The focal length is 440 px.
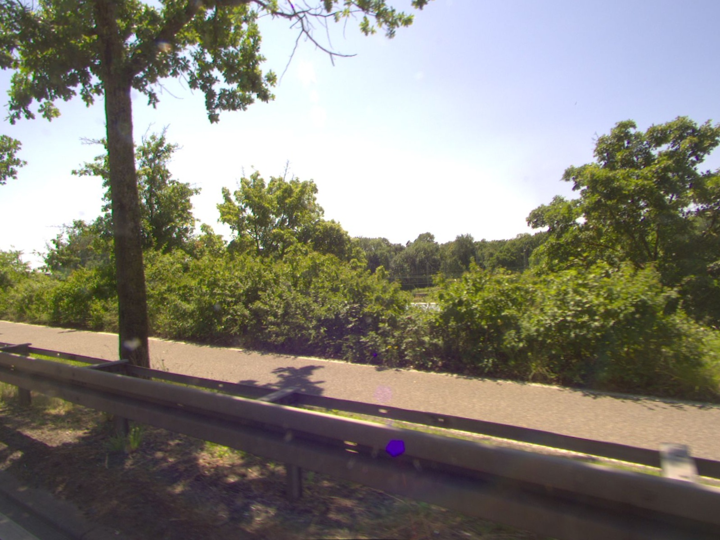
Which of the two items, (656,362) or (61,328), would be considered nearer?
(656,362)

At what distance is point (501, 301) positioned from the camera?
5954mm

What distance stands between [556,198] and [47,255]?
28017 millimetres

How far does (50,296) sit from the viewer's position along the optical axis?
13.0 m

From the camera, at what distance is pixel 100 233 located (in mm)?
14338

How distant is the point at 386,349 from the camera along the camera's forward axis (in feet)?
20.7

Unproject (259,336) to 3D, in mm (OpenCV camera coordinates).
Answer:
(-1830, 1176, 8013)

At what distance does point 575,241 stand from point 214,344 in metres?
8.00

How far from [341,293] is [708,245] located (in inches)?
290

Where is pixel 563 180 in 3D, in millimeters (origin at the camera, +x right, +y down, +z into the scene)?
(5180, -2191, 11391)

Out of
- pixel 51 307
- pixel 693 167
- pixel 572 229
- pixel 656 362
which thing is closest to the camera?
pixel 656 362

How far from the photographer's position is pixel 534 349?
220 inches

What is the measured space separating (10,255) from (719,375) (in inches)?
1220

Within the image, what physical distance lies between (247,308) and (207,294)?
0.90 meters

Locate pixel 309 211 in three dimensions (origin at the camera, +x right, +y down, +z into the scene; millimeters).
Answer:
(-1423, -1571, 12354)

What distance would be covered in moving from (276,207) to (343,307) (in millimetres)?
5576

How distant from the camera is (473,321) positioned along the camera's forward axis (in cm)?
594

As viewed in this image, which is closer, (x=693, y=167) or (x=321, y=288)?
(x=321, y=288)

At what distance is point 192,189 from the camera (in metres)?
15.9

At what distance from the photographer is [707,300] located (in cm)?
818

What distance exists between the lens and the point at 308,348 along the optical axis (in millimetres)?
7309

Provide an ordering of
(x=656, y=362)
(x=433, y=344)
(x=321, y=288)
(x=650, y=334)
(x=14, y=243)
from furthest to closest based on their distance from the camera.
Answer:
(x=14, y=243)
(x=321, y=288)
(x=433, y=344)
(x=650, y=334)
(x=656, y=362)

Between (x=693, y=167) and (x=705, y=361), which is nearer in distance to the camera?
(x=705, y=361)
